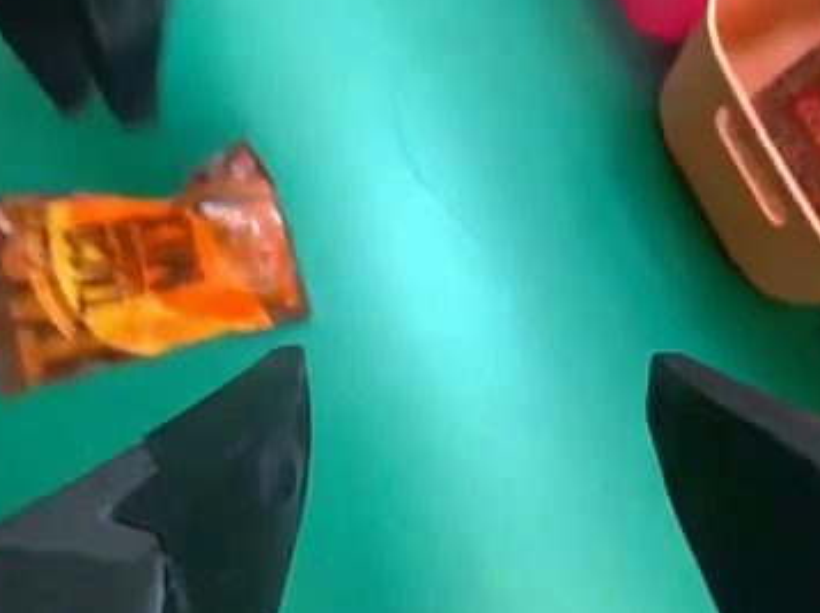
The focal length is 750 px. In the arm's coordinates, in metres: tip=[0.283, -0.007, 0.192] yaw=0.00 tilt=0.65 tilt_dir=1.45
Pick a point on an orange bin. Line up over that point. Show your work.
Orange bin: at (747, 182)
Where the gripper would land: (402, 441)
Error right in the image ~ 0.128 m
Error up in the image ~ 0.095 m
Image right, in the arm's axes = (cos(yaw), sin(yaw)) = (cos(0.00), sin(0.00)) = (1.000, 0.000)
Image up, in the arm's axes = (-sin(yaw), cos(yaw)) = (0.000, 1.000)
Move = error right * image right + error up * image up = 0.128 * (1.000, 0.000) + 0.095 * (0.000, 1.000) = (0.128, 0.095) m
Goal = tip + move = (0.283, -0.007) + (0.128, 0.095) = (0.411, 0.088) m
Distance to move = sqrt(0.128**2 + 0.095**2) = 0.159 m
Already lined up (within 0.02 m)? 0.159 >= 0.02, so no
